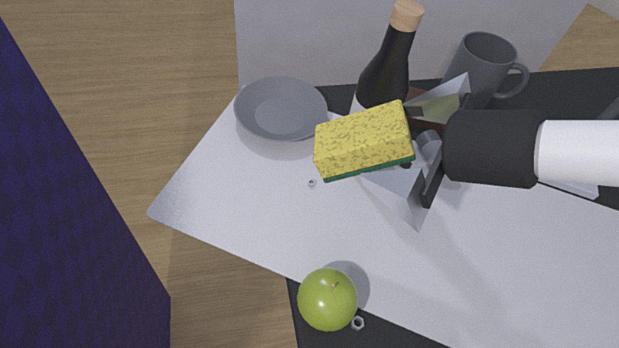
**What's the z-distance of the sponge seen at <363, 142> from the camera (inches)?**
13.3 inches.

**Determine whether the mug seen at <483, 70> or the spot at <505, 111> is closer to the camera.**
The nearer one is the spot at <505, 111>.

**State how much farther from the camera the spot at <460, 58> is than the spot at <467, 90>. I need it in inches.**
Close to 8.9 inches.

